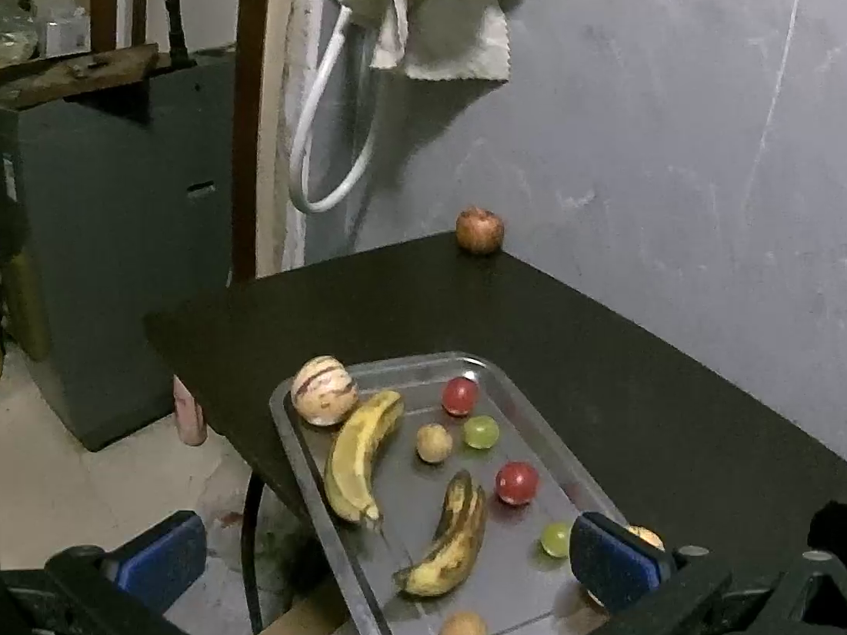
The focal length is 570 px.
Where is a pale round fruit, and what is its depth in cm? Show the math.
Pixel: (325, 391)
Endpoints: (297, 411), (348, 374)
Size in the image = √((348 - 297)² + (411 - 374)²) = 63 px
Actual size ≈ 4.7 cm
Depth = focal length × actual size / size in the image = 570 × 4.7 / 63 = 42.5 cm
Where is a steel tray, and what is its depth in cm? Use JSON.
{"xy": [534, 606], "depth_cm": 33.3}
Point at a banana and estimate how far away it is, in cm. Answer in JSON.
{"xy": [350, 461], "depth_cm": 36.8}
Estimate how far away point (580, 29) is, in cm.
55.8
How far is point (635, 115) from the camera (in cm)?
56.0
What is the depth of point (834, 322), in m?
0.466
